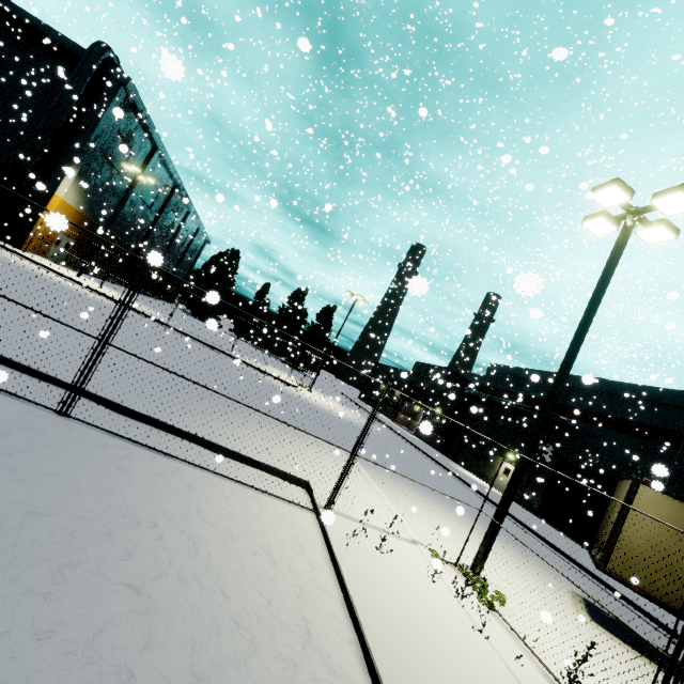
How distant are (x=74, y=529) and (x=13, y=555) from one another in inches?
24.5

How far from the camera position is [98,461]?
5.11m

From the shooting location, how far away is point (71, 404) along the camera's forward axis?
5.89m

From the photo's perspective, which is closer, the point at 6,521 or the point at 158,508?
the point at 6,521

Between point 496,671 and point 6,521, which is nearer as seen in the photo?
point 6,521

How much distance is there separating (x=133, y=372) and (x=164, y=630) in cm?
815

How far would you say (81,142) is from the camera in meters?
26.3

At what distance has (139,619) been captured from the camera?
310 cm

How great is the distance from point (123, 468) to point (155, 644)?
2.96 metres

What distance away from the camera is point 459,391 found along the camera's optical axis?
39.0 m

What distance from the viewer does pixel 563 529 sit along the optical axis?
75.5 feet

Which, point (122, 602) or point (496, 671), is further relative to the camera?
point (496, 671)

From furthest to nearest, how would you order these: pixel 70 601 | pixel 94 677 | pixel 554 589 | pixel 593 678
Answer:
1. pixel 554 589
2. pixel 593 678
3. pixel 70 601
4. pixel 94 677

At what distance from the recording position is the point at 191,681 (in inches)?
111

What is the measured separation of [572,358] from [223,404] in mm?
10131

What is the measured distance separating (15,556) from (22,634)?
0.82 meters

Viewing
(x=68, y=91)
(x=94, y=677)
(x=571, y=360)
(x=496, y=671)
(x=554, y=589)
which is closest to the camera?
(x=94, y=677)

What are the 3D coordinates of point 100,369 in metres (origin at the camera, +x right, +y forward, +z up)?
(-6.14, 8.71, -0.69)

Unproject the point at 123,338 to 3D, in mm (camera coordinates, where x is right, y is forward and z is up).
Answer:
(-9556, 14953, 164)

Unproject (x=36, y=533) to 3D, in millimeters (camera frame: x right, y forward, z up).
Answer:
(-3056, 3426, -1922)

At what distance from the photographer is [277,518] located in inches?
240

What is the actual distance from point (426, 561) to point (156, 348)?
6.69m

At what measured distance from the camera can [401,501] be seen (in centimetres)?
1156
